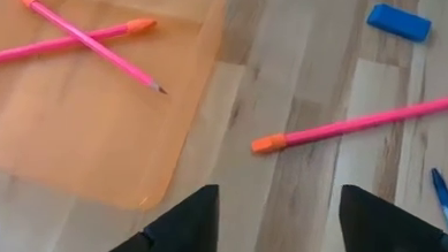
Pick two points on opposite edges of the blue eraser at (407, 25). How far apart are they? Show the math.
Actual span ≈ 4.9 cm
Edges: (371, 12), (427, 33)
Span in pixels = √((427 − 371)² + (33 − 12)²) = 60 px
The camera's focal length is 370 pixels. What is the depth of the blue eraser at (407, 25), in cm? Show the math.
Distance = focal length × actual span ÷ span in pixels = 370 × 4.9 ÷ 60 = 30.2 cm
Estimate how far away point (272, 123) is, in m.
0.286
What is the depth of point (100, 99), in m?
0.295
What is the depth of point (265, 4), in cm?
32.8
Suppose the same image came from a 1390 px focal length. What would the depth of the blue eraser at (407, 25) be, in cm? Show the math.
Distance = focal length × actual span ÷ span in pixels = 1390 × 4.9 ÷ 60 = 113.5 cm
